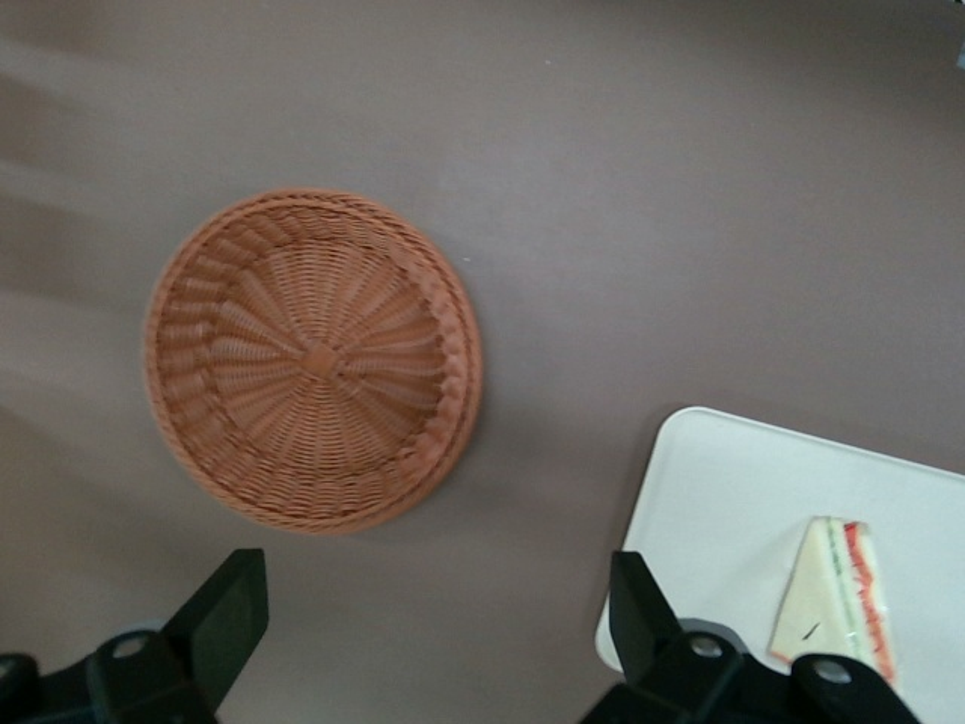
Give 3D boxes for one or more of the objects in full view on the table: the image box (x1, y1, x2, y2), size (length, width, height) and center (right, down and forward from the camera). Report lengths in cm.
- brown wicker basket: [146, 189, 481, 534], [28.3, 28.0, 5.9], [-14.2, 0.2, 51.7] cm

